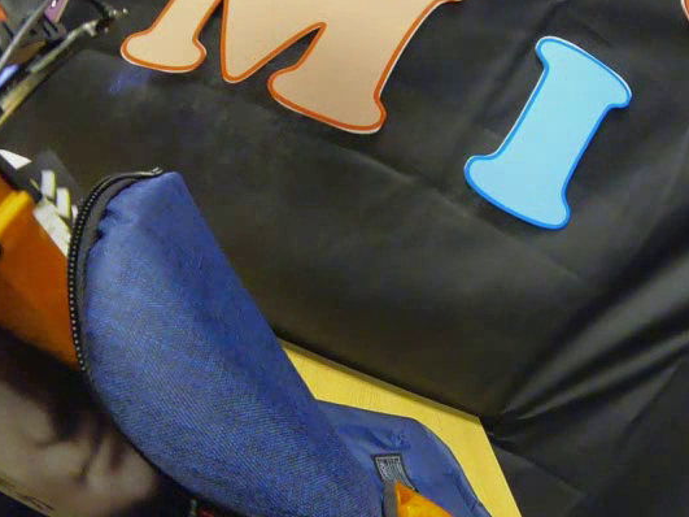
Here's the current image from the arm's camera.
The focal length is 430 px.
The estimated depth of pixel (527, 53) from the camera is forty-seven centimetres.
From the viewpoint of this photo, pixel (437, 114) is forty-nine centimetres away.
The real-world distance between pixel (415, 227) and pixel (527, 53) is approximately thirty-two centimetres.
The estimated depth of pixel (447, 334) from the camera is fifty-nine centimetres.
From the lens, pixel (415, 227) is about fifty-four centimetres away.
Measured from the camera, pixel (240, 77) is forty-eight centimetres away.
